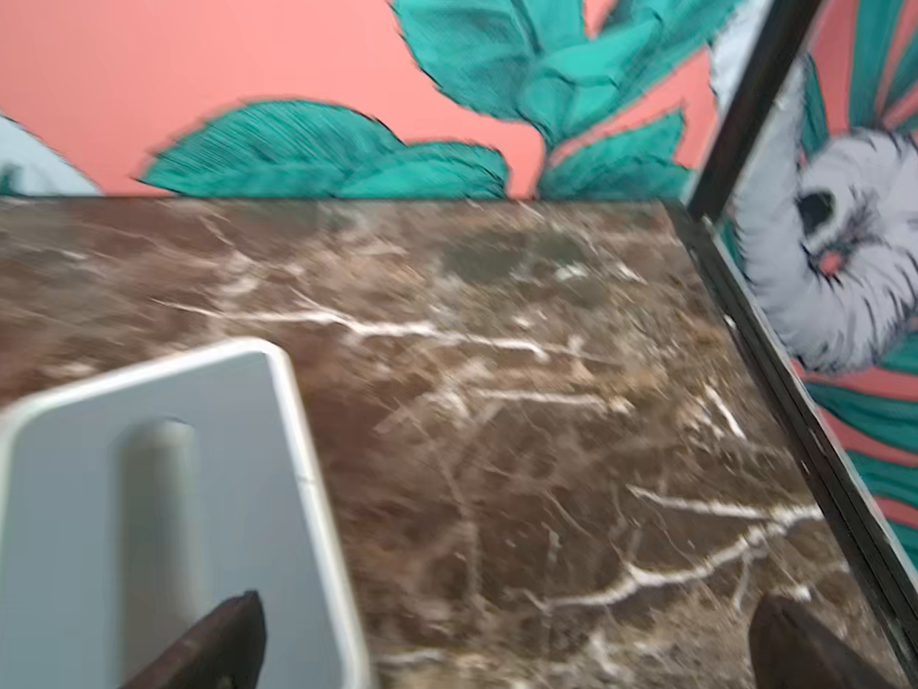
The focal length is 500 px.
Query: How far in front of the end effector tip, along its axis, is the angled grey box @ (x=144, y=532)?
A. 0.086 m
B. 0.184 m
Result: A. 0.086 m
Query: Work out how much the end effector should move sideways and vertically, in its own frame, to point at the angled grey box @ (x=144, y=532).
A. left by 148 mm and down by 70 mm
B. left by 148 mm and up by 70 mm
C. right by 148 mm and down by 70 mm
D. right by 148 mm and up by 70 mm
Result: A. left by 148 mm and down by 70 mm
